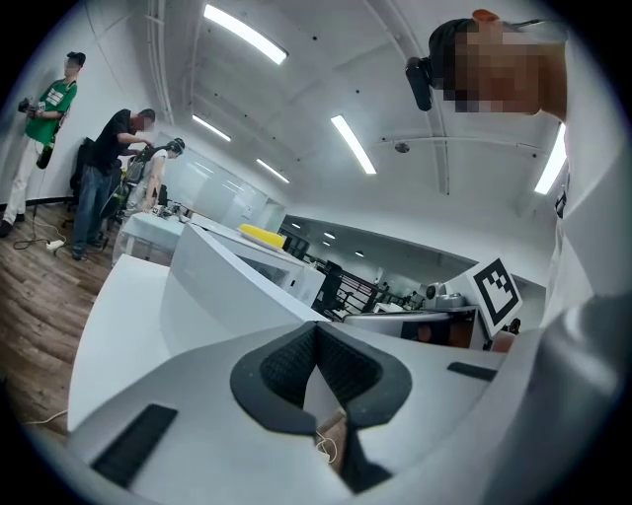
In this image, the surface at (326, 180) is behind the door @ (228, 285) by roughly 454 cm.
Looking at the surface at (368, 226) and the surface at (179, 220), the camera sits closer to the surface at (179, 220).
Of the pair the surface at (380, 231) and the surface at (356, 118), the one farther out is the surface at (380, 231).
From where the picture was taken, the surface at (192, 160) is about 341 cm away.
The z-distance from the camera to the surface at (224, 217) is 457 cm.
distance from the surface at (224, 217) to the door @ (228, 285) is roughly 544 cm
